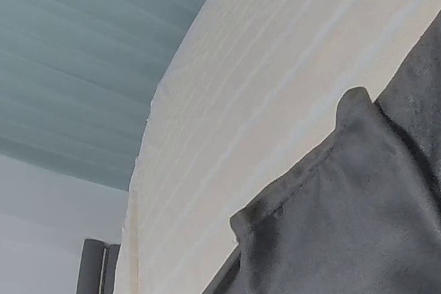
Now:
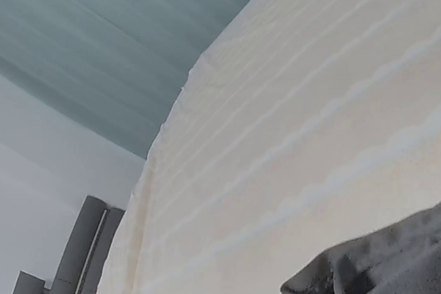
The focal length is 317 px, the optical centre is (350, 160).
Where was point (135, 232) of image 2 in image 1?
[131, 260]
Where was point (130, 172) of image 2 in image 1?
[119, 208]
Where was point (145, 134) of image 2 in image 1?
[125, 169]
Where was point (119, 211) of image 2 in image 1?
[116, 246]
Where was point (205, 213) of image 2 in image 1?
[177, 231]
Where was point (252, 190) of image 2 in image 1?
[202, 206]
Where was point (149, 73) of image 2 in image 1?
[118, 112]
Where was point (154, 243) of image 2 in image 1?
[147, 266]
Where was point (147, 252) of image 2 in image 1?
[143, 274]
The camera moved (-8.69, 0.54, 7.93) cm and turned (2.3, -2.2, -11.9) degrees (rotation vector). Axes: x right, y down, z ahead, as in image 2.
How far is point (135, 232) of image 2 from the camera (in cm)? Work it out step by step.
Match in image 1: (131, 260)
Lens distortion: too large to triangulate
Depth by eye ≈ 56.9 cm
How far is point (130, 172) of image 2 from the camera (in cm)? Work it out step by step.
Match in image 1: (119, 208)
Lens distortion: too large to triangulate
Depth by eye ≈ 205.0 cm
